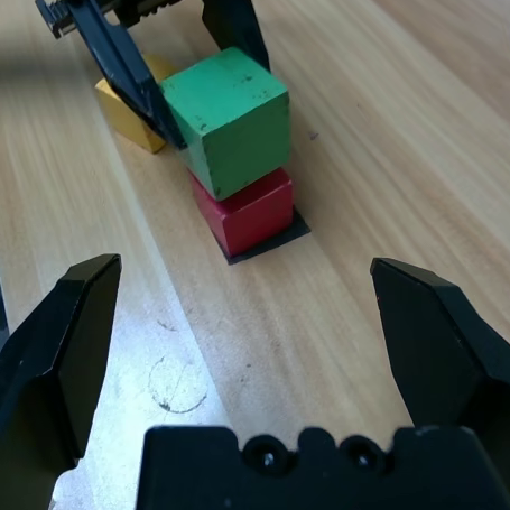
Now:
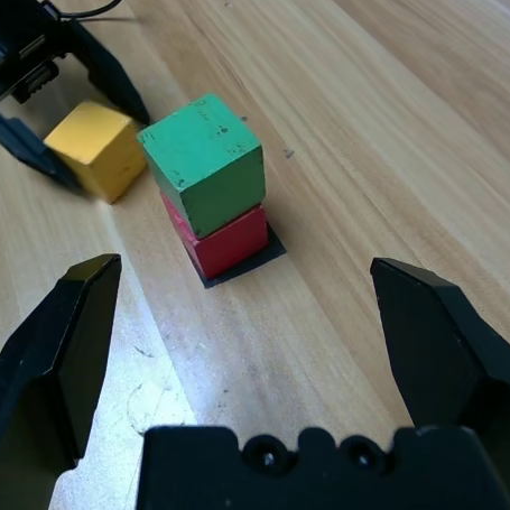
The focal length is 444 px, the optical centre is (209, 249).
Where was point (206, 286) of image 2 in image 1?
[230, 262]
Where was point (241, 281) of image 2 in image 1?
[265, 259]
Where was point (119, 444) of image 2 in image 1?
[140, 415]
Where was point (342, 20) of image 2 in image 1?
[368, 8]
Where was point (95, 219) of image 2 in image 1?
[117, 191]
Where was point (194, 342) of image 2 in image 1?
[217, 317]
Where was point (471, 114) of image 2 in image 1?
[498, 102]
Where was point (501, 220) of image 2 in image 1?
out of view
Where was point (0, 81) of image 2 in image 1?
moved
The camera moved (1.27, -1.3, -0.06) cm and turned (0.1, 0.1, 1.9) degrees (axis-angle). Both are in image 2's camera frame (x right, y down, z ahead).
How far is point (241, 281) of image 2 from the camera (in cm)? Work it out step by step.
In image 1: (265, 259)
Lens distortion: small
Corrected for the turn = (265, 259) rotated by (-0.1, -0.1, -1.9) degrees = (265, 258)
Disparity in x = 265 - 241 = 24 px
Pixels from centre = 265 - 209 = 56 px
Depth = (focal length · move right - pixels from centre · move ahead) / disparity = (444 · 1.27 - 56 · (-0.06)) / 24 = (563.88 - (-3.36)) / 24 = 567.24 / 24 = 23.6 cm
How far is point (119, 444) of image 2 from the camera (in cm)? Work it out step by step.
In image 1: (140, 415)
Lens distortion: small
Corrected for the turn = (140, 415) rotated by (-0.1, -0.1, -1.9) degrees = (145, 418)
Disparity in x = 145 - 119 = 26 px
Pixels from centre = 145 - 209 = -64 px
Depth = (focal length · move right - pixels from centre · move ahead) / disparity = (444 · 1.27 - (-64) · (-0.06)) / 26 = (563.88 - 3.84) / 26 = 560.04 / 26 = 21.5 cm
